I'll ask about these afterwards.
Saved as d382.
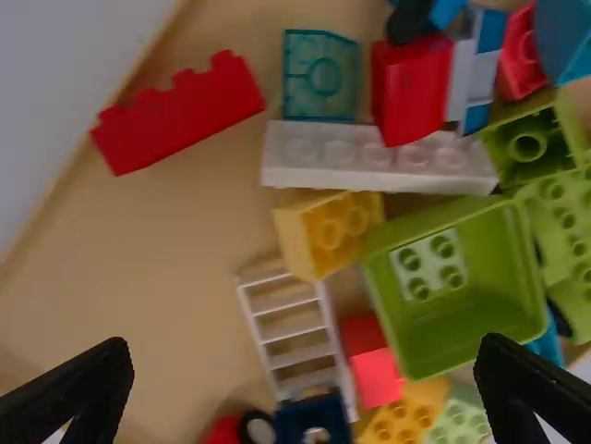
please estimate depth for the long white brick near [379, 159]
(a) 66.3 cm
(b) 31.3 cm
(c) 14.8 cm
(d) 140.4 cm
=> c
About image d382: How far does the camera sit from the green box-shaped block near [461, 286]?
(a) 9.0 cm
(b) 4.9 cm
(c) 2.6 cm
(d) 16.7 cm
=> d
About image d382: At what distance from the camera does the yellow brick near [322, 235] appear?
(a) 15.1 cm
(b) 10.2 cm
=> a
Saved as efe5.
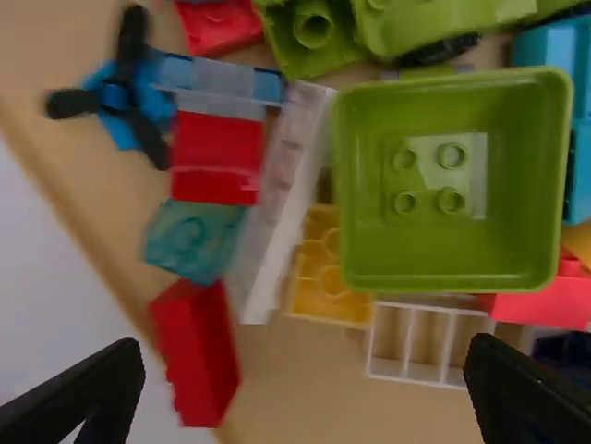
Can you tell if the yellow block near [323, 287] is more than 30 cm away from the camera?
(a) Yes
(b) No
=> b
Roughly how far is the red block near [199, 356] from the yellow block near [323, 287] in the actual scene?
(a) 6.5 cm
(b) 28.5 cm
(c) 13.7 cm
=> a
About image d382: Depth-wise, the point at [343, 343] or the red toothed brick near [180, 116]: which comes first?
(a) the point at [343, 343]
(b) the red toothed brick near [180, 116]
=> b
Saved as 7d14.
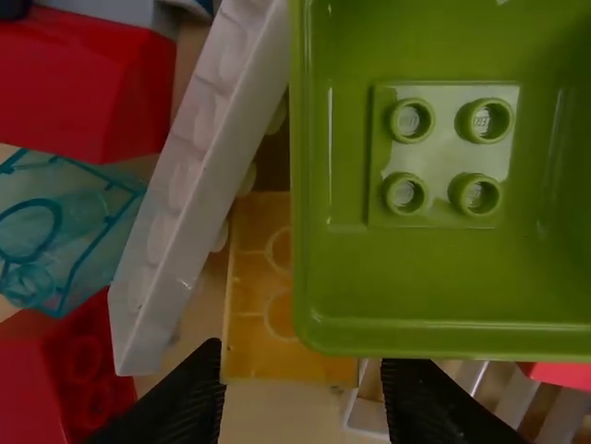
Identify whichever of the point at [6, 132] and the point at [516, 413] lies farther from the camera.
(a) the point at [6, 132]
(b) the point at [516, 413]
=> b
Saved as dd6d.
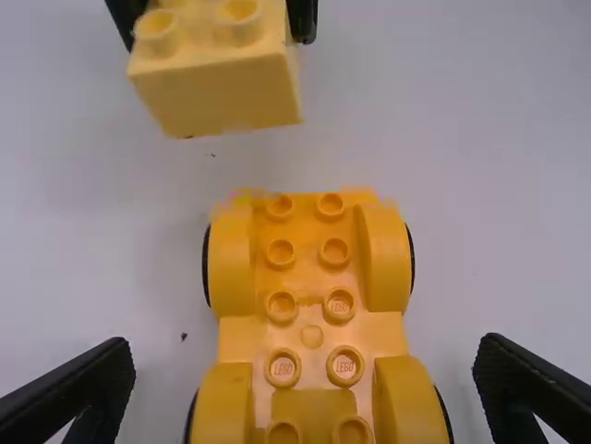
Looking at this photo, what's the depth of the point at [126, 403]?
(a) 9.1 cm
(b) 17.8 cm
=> a
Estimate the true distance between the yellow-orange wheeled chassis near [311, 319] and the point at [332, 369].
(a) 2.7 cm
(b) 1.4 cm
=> b
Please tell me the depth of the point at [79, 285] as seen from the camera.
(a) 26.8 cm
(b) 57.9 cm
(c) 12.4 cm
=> c
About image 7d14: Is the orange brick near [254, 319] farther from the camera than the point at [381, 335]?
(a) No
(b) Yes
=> b
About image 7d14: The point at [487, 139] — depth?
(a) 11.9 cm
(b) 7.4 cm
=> b
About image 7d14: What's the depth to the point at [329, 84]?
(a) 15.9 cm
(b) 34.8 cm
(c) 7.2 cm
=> c
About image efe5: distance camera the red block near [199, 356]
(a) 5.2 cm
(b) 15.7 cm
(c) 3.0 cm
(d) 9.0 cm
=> b
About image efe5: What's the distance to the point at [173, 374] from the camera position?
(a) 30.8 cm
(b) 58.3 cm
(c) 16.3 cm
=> c
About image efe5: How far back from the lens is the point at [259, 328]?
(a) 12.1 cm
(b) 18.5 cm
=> b
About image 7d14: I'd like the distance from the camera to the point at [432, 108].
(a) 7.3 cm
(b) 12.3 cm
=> a
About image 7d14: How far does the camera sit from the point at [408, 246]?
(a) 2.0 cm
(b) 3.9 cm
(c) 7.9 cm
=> c
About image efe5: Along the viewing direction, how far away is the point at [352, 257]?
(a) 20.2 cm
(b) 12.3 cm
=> b
